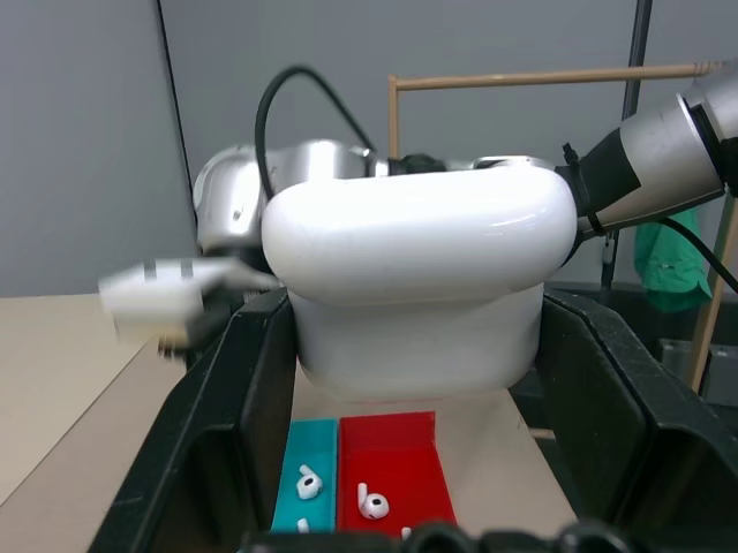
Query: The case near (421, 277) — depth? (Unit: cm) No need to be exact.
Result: I'd say 7cm.
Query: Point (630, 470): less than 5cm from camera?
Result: no
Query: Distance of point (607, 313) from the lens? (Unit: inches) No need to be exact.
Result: About 3in from the camera.
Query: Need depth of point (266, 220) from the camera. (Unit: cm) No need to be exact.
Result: Looks like 8cm.
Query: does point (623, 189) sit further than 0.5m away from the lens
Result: no
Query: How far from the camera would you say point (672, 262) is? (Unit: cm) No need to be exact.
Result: Point (672, 262) sits about 89cm away.
